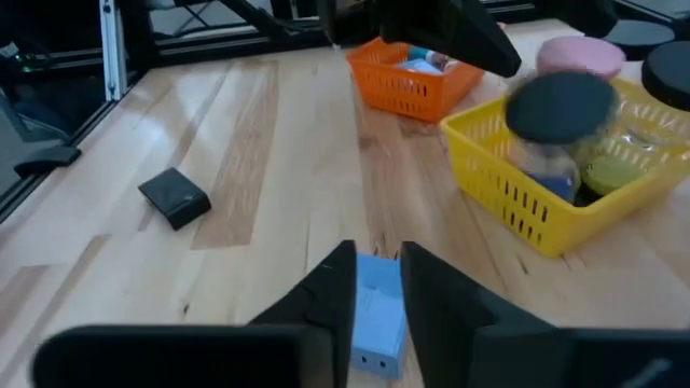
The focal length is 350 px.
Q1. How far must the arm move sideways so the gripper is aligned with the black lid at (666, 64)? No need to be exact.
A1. 15 cm to the right.

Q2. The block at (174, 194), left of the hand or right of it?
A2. Left.

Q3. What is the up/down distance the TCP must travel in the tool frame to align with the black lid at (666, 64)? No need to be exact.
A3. 6 cm up.

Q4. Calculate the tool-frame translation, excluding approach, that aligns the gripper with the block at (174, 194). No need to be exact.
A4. 15 cm to the left, 4 cm down.

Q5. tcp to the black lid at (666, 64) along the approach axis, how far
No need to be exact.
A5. 9 cm.

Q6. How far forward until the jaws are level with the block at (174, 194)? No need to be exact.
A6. 17 cm.

